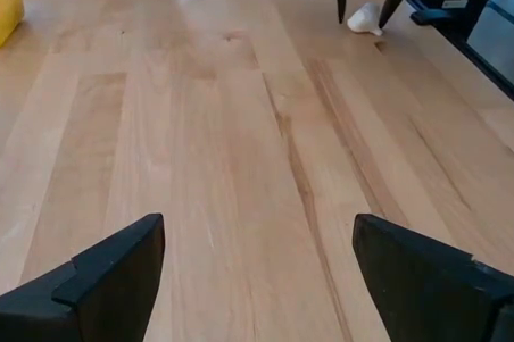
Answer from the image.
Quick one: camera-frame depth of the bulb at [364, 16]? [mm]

approx. 433 mm

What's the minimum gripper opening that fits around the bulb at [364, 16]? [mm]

approx. 35 mm

